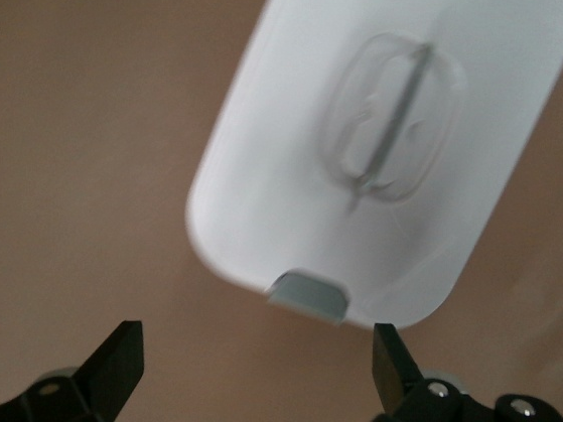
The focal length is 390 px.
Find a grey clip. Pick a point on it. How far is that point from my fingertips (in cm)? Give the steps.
Where the fingertips would meet: pixel (259, 332), depth ~ 16.4 cm
Grey clip: pixel (307, 297), depth ~ 30.5 cm
Forward = object depth - fingertip depth = 30.5 - 16.4 = 14.1 cm
Right of the fingertips ~ 2.9 cm
Down from the fingertips ~ 2.6 cm
Straight-line distance = sqrt(forward**2 + right**2 + down**2) = sqrt(14.1**2 + 2.9**2 + 2.6**2) = 14.6 cm
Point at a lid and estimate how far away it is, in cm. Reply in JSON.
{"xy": [382, 131], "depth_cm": 31.4}
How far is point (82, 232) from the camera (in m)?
0.38
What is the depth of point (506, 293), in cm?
52.6
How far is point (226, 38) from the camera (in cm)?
37.1
